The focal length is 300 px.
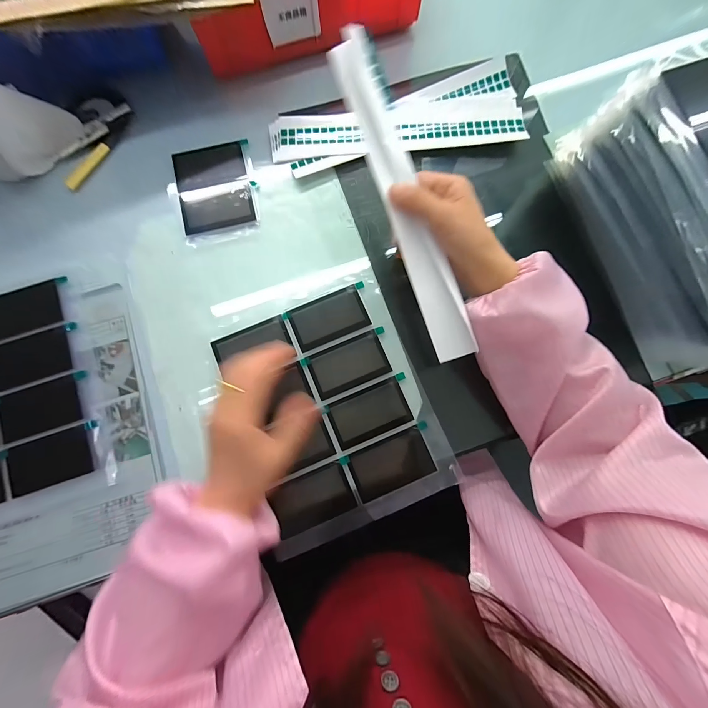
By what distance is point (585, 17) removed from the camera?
0.62 m

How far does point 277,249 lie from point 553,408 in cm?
33.7

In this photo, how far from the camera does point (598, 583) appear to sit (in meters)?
0.21

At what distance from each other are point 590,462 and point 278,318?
13.23 inches

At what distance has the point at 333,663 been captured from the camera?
0.23 meters

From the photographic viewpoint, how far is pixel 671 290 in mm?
272

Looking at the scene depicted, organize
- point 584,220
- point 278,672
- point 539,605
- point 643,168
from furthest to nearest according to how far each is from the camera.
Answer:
1. point 584,220
2. point 643,168
3. point 278,672
4. point 539,605

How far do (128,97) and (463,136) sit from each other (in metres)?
0.43

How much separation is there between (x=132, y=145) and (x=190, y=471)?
0.41 metres

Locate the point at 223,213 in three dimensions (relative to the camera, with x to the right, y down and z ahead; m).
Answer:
(-0.158, -0.169, 0.359)

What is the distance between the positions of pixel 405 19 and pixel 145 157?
0.38 m

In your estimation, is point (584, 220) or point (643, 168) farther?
point (584, 220)

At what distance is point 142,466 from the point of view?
1.037 feet

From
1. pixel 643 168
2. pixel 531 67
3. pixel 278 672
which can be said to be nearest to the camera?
pixel 278 672

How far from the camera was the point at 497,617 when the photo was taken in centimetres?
20.4

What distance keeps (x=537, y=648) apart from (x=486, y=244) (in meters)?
0.28

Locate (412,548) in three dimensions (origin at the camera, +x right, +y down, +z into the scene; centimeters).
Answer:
(7.7, 25.8, 39.5)

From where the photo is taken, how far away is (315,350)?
0.34m

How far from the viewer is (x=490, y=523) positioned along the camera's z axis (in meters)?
0.28

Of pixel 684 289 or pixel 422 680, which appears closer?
pixel 422 680

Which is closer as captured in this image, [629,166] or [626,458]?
[626,458]

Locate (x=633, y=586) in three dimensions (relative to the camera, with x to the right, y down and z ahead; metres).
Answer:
(0.184, 0.154, 0.197)

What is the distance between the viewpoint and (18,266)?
0.35 meters
